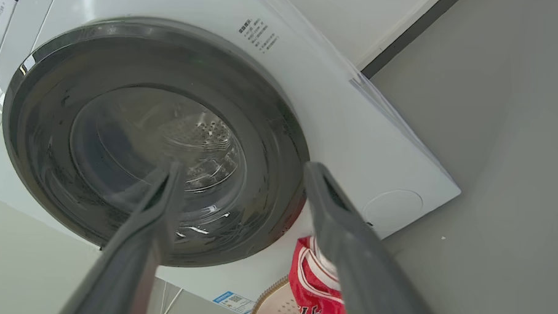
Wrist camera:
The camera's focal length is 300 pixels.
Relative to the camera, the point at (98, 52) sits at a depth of 0.34 m.
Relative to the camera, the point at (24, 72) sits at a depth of 0.35 m.
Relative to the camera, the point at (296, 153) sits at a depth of 0.45 m.
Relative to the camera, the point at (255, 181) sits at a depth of 0.51 m.
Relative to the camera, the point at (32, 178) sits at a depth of 0.46 m.
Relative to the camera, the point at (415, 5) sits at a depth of 0.96 m.
